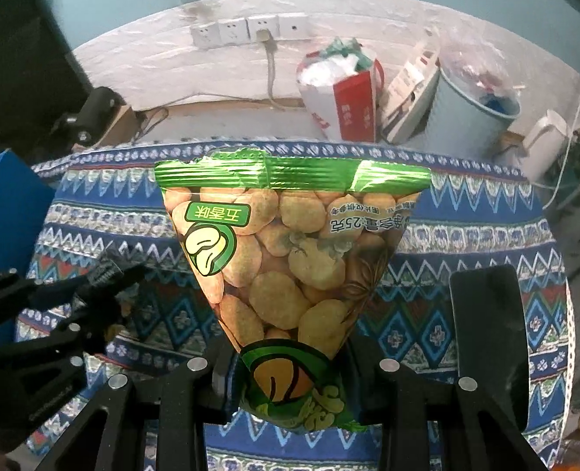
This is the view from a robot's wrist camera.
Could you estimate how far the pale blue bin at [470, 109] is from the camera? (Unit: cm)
45.2
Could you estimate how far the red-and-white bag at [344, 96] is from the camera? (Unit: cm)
53.0
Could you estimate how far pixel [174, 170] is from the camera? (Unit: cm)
7.2
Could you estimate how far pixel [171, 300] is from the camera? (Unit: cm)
21.5
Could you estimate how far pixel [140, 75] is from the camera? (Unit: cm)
71.2
